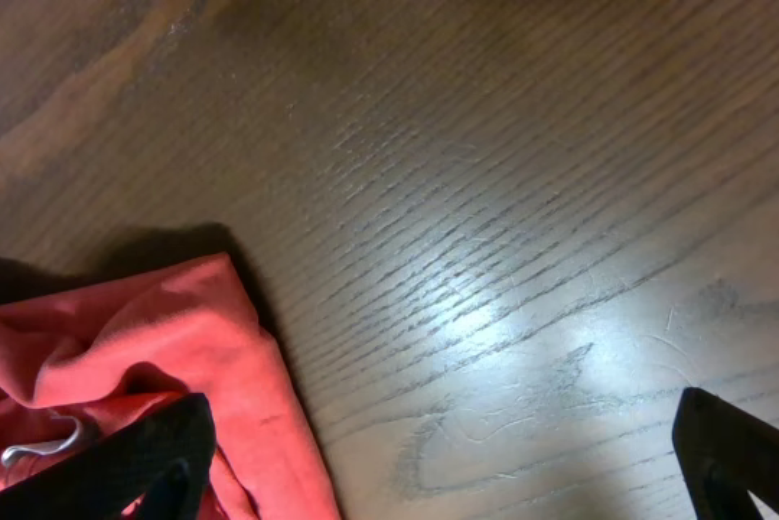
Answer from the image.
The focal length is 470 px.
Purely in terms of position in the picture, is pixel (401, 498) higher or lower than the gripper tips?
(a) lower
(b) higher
(a) lower

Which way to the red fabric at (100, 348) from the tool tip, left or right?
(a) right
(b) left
(b) left

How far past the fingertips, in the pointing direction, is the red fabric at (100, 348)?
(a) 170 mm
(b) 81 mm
(b) 81 mm

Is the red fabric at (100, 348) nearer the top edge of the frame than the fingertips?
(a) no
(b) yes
(b) yes

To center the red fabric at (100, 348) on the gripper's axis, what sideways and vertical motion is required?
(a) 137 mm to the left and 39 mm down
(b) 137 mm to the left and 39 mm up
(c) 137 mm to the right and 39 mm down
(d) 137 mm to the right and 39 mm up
(a) 137 mm to the left and 39 mm down

